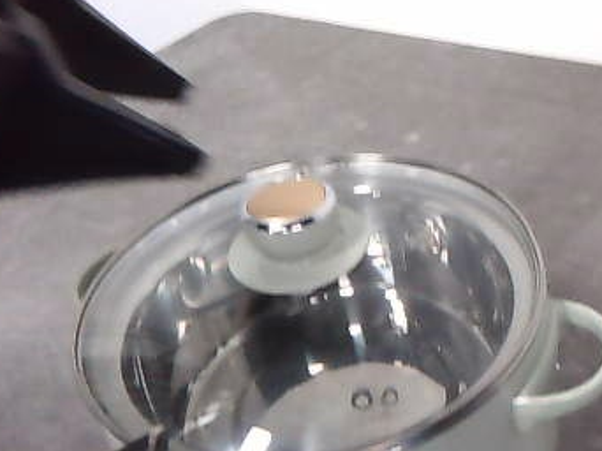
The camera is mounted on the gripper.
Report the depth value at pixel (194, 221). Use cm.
Approximately 47.3 cm
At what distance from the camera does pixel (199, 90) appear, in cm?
Approximately 95.8 cm
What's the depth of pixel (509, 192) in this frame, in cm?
Approximately 67.4 cm
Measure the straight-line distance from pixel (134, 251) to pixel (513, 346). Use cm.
Approximately 22.4 cm
